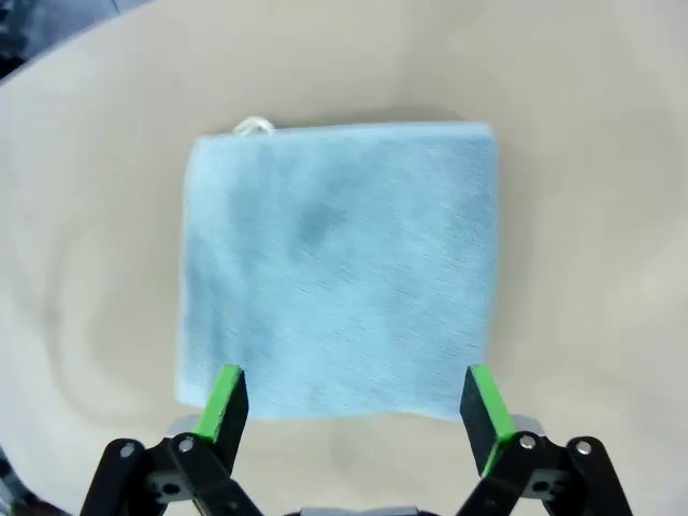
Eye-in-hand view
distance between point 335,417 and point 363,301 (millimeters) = 97
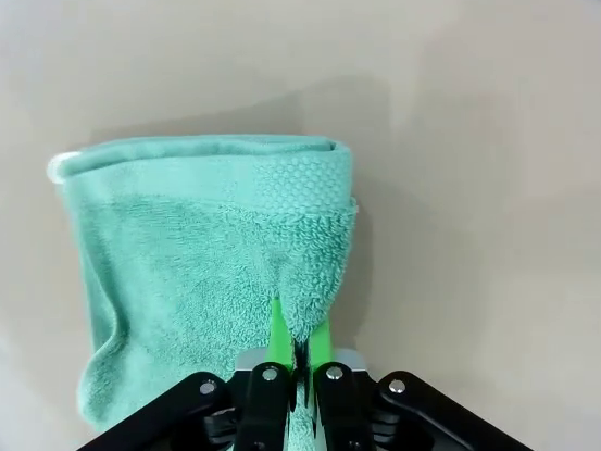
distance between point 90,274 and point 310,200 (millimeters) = 133
